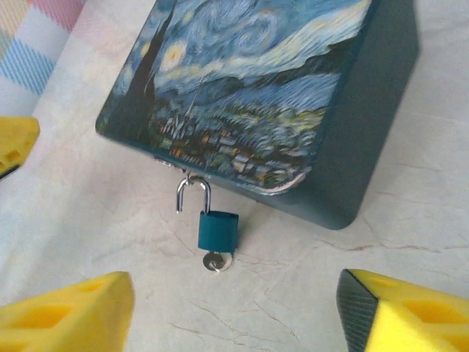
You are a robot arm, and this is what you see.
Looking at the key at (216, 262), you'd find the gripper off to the right in this shot.
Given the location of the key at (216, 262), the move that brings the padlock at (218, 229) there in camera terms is 0.2 centimeters left, 2.5 centimeters down and 1.8 centimeters forward.
